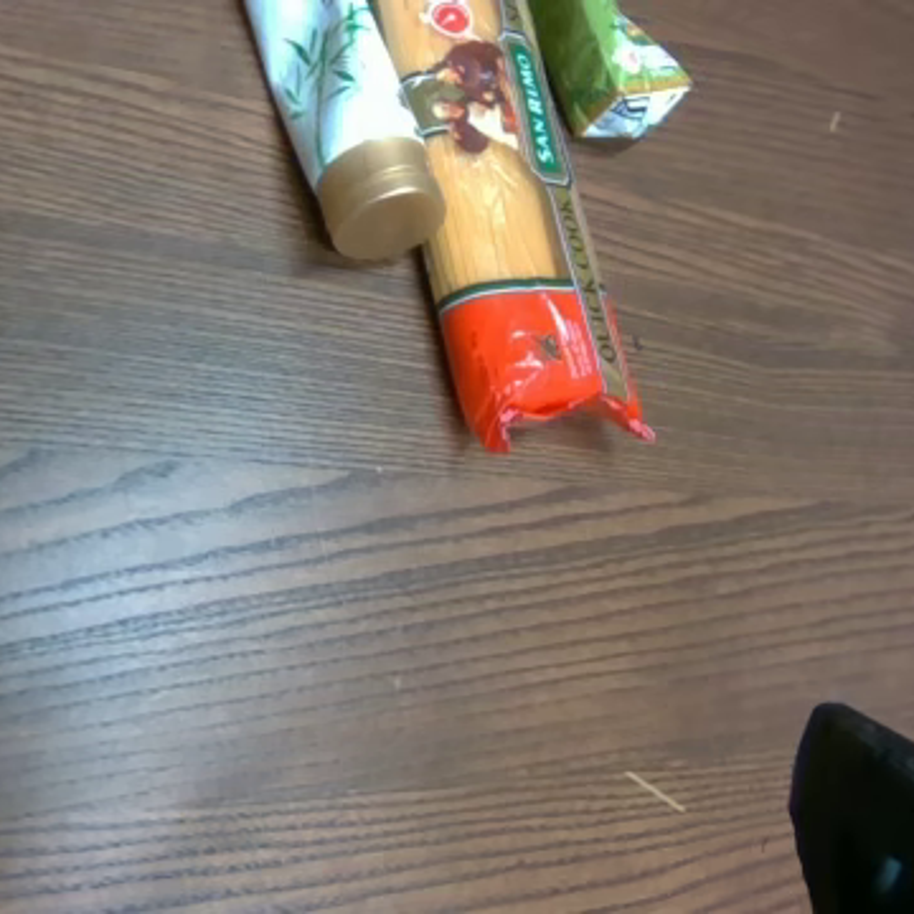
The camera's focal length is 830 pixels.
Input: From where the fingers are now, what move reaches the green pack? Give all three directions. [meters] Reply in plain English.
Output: 0.130 m to the right, 0.061 m up and 0.356 m forward to reach the green pack.
